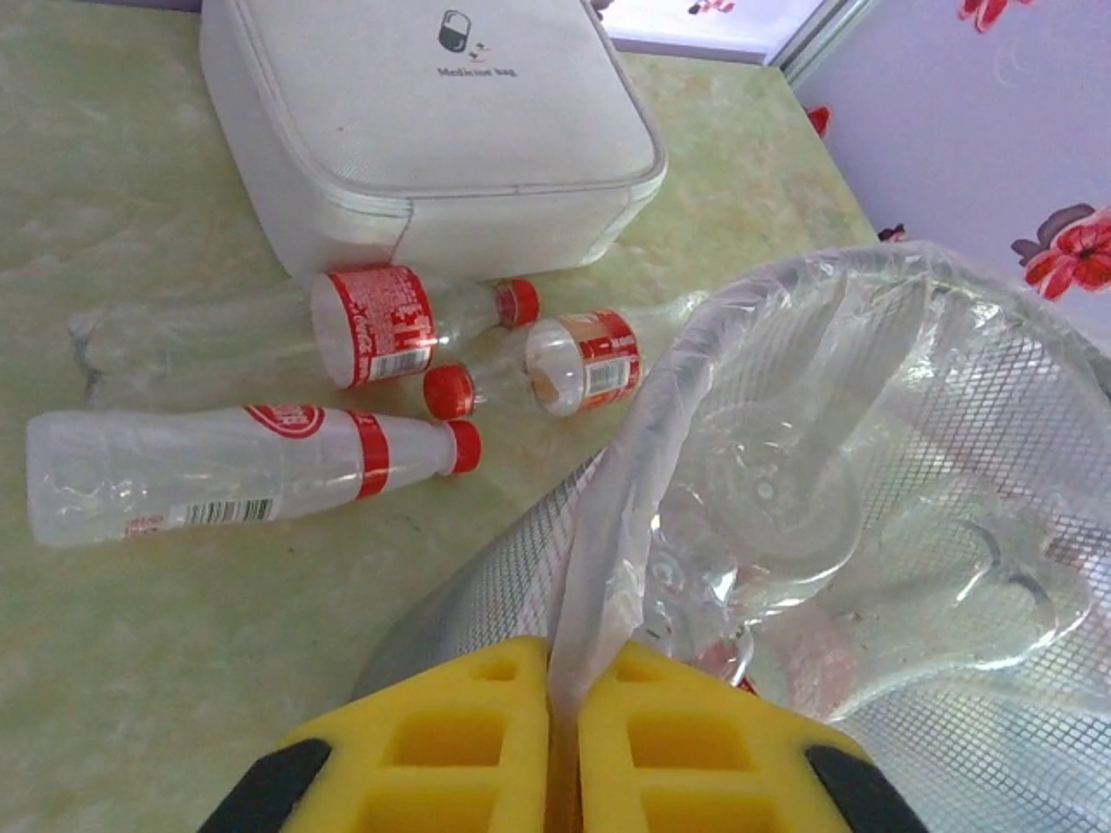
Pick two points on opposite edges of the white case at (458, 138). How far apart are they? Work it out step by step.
Actual size: about 27.3 cm
Edge pixels: (228, 138), (658, 138)
Size in the image = 658 - 228 = 430 px
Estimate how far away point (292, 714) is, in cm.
31.6
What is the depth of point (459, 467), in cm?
37.7
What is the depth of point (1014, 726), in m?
0.183
